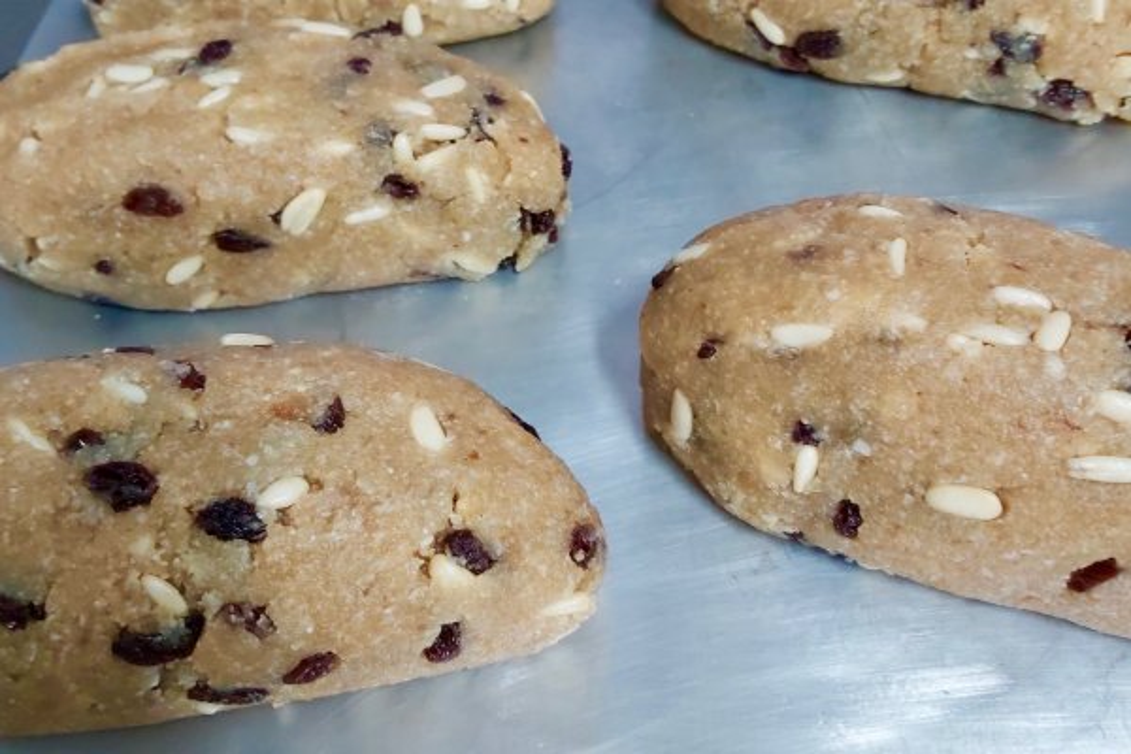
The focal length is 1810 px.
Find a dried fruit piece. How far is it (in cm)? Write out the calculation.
Location: (159, 643)
Edges: (114, 655), (202, 632)
Apparent size = sqrt((202 - 114)^2 + (655 - 632)^2) = 91 px
True size ≈ 1.4 cm
Depth = focal length * true size / apparent size = 1810 * 1.4 / 91 = 27.8 cm
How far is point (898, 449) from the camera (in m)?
0.296
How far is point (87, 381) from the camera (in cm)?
29.6
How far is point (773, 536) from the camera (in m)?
0.322
